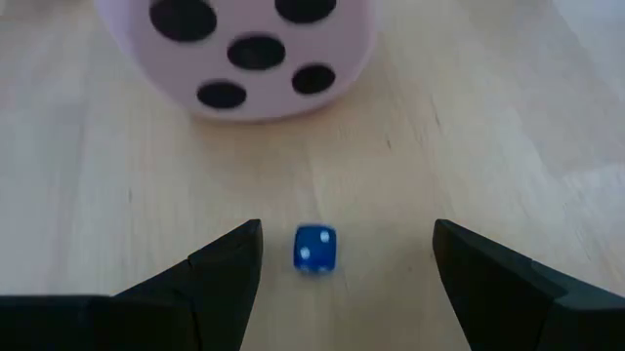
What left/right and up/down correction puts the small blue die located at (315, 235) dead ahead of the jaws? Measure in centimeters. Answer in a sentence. Correction is 1.0 cm to the left and 0.2 cm down.
